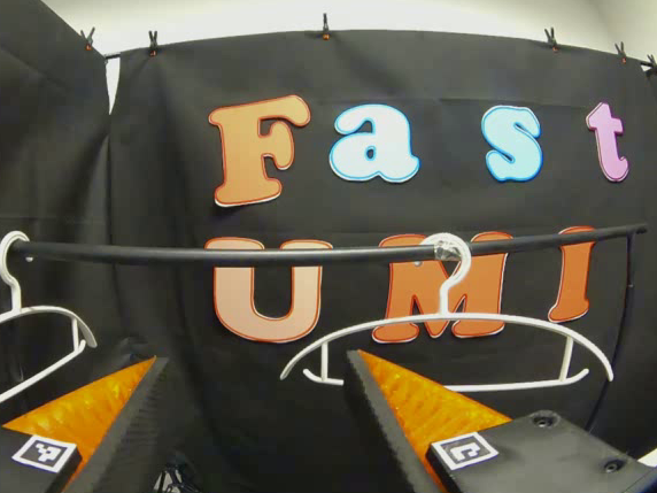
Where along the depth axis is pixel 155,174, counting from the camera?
Its depth is about 0.956 m.

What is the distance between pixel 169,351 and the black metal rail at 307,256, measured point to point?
About 0.859 m.

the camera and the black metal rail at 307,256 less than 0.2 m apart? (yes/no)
no

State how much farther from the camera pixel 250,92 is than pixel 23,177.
I'd say 0.382 m.

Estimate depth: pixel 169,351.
Its depth is about 0.983 m.

